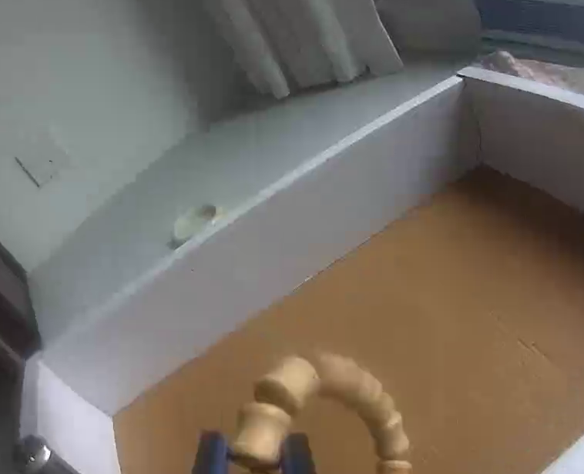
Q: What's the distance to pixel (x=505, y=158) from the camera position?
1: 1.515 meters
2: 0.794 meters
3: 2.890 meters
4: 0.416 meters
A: 4
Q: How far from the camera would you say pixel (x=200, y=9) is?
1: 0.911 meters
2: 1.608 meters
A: 1
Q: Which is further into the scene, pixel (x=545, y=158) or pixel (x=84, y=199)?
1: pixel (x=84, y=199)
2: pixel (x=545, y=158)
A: 1
